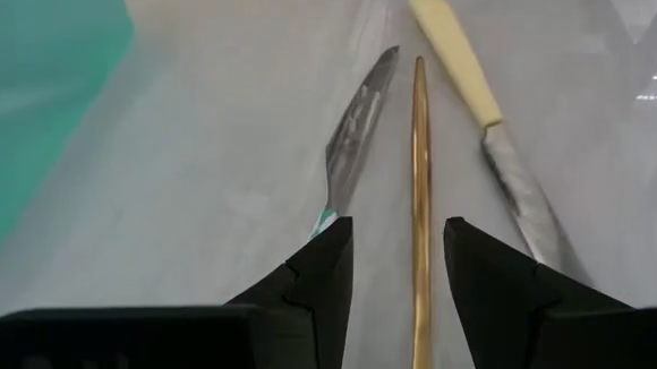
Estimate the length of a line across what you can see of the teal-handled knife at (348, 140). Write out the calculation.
Actual size ≈ 1.7 cm
Endpoints: (333, 135), (366, 146)
Size in pixels = √((366 - 333)² + (146 - 135)²) = 35 px
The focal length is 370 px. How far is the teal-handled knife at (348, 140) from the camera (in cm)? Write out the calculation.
Distance from the camera = focal length × actual size / size in pixels = 370 × 1.7 / 35 = 18.0 cm
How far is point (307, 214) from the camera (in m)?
0.150
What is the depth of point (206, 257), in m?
0.140
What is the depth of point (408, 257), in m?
0.138
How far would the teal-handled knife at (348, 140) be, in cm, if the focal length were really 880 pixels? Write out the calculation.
Distance from the camera = focal length × actual size / size in pixels = 880 × 1.7 / 35 = 42.7 cm
